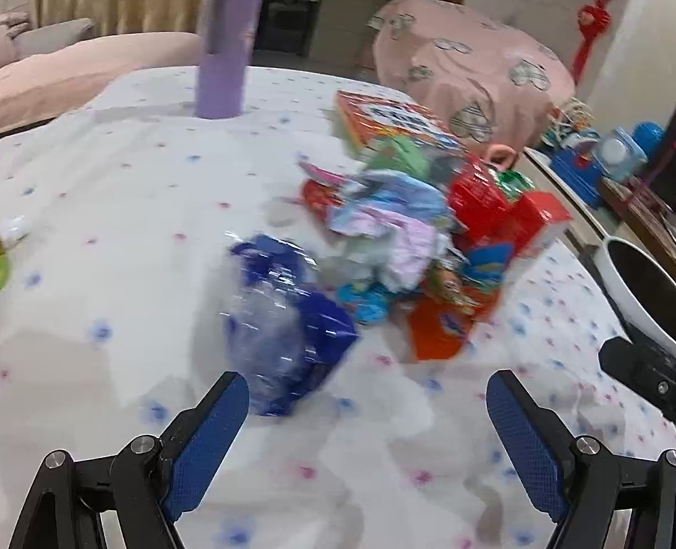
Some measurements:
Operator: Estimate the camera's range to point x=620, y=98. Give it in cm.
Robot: ~107.6 cm.
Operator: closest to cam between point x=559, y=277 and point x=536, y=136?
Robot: Point x=559, y=277.
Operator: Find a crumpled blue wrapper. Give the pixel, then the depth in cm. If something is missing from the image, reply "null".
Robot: x=291, y=328, 14.7 cm
